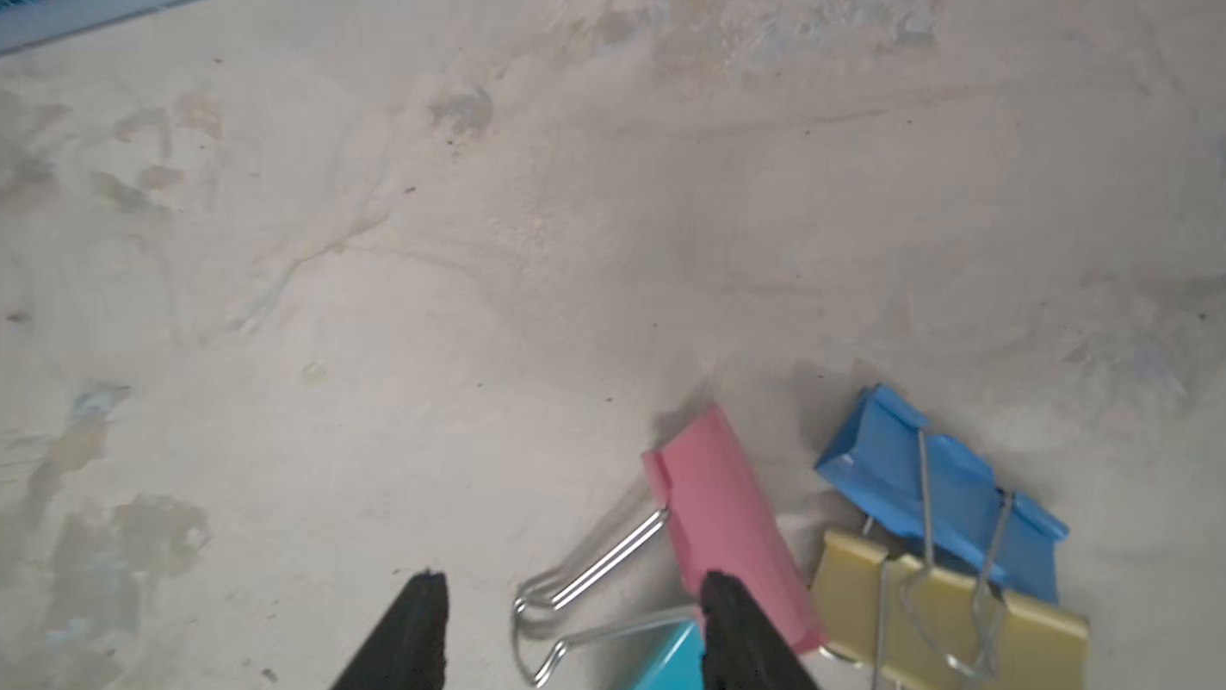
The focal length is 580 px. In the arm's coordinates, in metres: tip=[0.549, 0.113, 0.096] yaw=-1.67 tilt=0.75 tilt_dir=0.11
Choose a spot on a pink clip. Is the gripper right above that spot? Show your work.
Pink clip: pixel (731, 532)
Where the gripper would land: (624, 549)
Offset right in the image ~ 0.027 m
Offset up in the image ~ 0.008 m
Image right, in the arm's axes = (cos(yaw), sin(yaw)) = (cos(-1.67), sin(-1.67)) = (-0.099, -0.995)
Image up, in the arm's axes = (-sin(yaw), cos(yaw)) = (0.995, -0.099)
Move = offset right * image right + offset up * image up = 0.027 * (-0.099, -0.995) + 0.008 * (0.995, -0.099) = (0.005, -0.028) m
New position = tip + move = (0.549, 0.113) + (0.005, -0.028) = (0.554, 0.085) m
Length of the move = sqrt(0.005**2 + (-0.028)**2) = 0.028 m
Lined up (within 0.02 m)? 0.028 >= 0.02, so no
